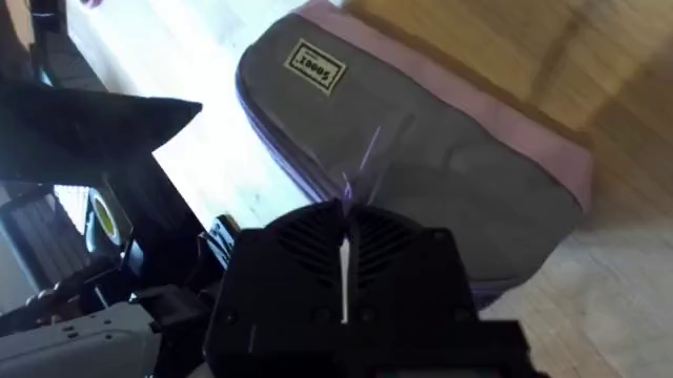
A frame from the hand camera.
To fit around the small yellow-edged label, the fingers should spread 0.021 meters.
